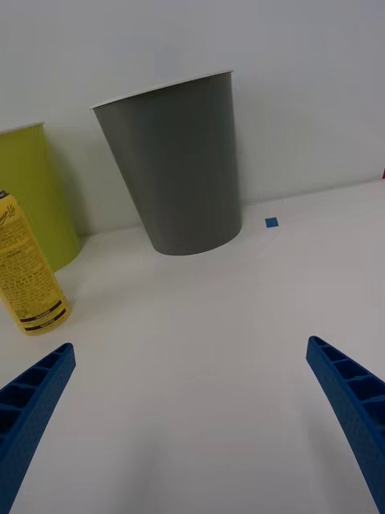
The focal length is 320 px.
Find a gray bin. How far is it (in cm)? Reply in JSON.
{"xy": [181, 173], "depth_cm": 42.1}
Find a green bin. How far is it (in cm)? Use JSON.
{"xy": [32, 196], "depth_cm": 48.4}
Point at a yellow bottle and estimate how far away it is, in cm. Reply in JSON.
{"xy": [29, 273], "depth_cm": 34.9}
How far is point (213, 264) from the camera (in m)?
0.441
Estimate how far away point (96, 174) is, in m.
0.610
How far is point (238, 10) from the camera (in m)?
0.471
